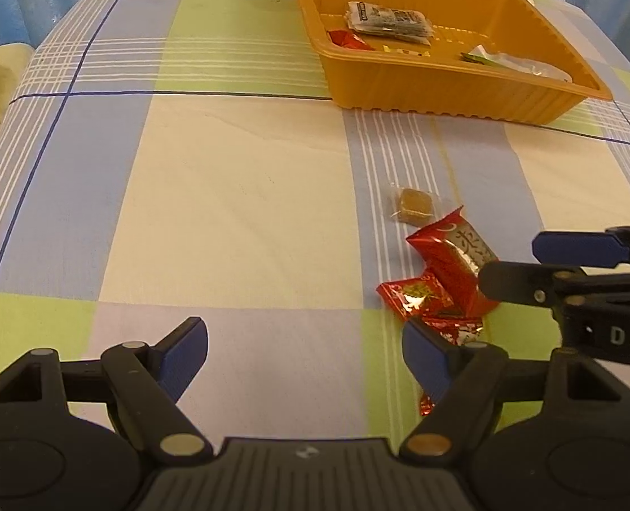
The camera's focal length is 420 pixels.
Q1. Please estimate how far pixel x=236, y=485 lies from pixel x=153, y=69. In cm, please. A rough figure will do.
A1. 34 cm

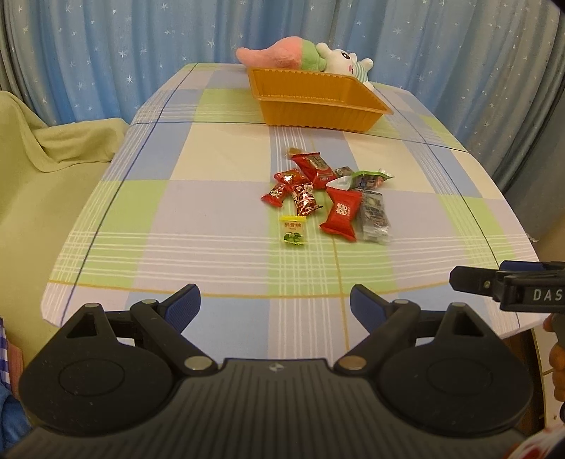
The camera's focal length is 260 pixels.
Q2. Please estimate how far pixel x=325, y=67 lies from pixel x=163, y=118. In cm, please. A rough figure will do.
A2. 45 cm

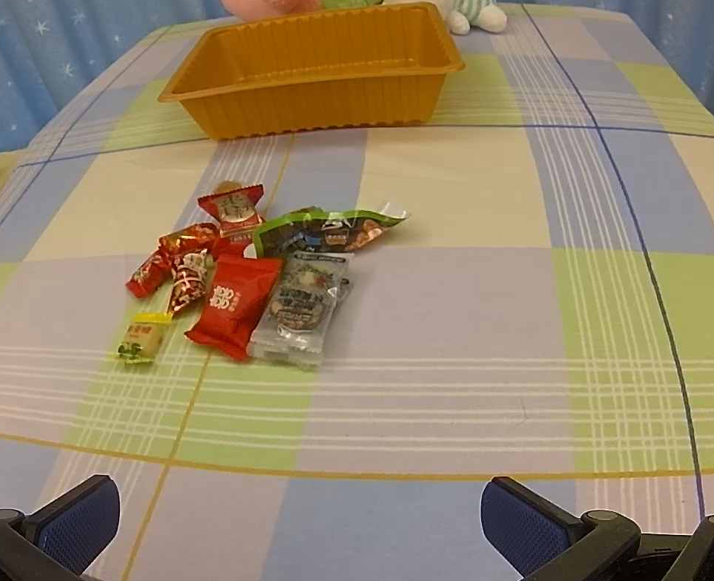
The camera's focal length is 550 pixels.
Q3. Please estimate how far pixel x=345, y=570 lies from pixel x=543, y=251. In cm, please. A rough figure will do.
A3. 25 cm

